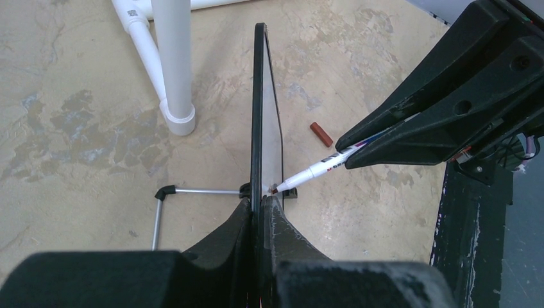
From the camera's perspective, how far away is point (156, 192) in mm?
327

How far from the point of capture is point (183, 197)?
1.092ft

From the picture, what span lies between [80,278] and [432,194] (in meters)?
0.48

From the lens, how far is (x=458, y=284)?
0.38 meters

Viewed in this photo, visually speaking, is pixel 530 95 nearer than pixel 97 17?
Yes

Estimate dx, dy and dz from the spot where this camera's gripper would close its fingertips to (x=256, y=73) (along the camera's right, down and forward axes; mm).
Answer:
(-3, -72, 11)

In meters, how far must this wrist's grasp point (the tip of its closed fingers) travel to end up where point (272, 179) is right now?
0.04

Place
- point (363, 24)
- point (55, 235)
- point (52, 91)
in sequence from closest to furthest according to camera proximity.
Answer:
1. point (55, 235)
2. point (52, 91)
3. point (363, 24)

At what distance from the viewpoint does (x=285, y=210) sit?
1.176 ft

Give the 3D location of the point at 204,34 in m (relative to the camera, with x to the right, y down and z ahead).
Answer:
(-0.110, -0.186, 0.421)

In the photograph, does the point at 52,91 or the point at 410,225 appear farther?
the point at 410,225

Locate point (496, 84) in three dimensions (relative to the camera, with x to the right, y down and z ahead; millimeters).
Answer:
(123, -40, 152)

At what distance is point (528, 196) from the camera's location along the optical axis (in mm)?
464

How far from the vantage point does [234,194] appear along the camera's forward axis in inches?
13.74

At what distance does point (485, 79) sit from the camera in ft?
0.51

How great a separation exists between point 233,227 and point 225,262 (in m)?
0.03

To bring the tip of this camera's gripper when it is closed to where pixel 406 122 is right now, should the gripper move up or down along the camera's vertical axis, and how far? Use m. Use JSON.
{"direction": "up", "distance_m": 0.047}

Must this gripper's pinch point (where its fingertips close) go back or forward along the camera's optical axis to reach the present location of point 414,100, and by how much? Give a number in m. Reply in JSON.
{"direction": "forward", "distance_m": 0.041}

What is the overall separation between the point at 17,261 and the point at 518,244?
0.65 metres

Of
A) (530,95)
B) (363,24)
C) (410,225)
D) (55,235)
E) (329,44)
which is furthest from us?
(363,24)

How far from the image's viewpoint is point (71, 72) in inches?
13.80

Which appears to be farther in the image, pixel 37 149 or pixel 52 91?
pixel 52 91

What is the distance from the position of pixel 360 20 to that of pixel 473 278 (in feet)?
1.53

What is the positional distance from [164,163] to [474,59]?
1.052 feet

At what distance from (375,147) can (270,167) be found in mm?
73

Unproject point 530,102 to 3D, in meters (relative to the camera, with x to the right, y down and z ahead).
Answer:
(0.148, -0.031, 0.158)

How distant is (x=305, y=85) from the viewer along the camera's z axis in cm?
43.5
